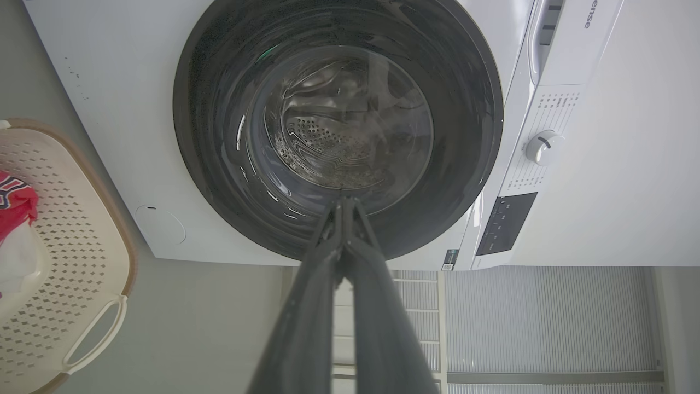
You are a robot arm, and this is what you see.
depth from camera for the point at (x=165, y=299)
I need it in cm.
about 72.1 centimeters

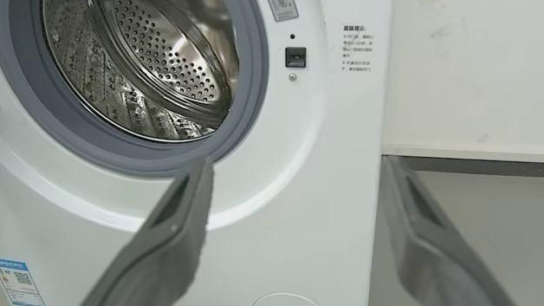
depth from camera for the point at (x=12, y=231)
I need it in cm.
about 66.6 centimeters

